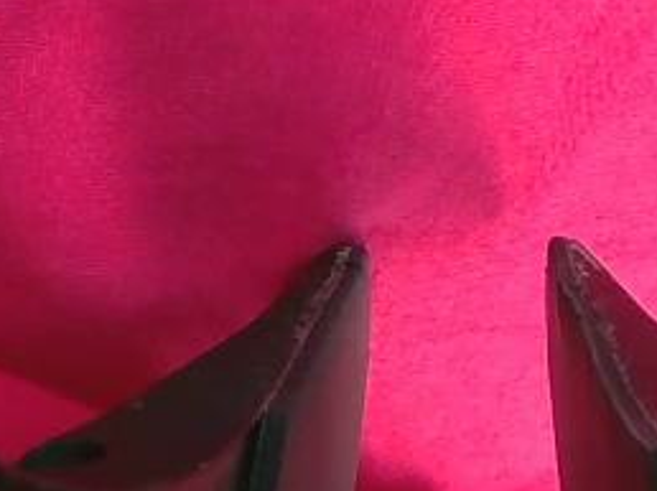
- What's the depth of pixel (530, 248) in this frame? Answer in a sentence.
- It's 16.3 cm away.
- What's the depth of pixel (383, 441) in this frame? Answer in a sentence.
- It's 17.6 cm away.
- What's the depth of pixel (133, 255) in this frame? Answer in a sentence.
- It's 13.5 cm away.
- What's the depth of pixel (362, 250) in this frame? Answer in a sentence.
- It's 13.9 cm away.
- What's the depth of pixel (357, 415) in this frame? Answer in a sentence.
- It's 13.3 cm away.
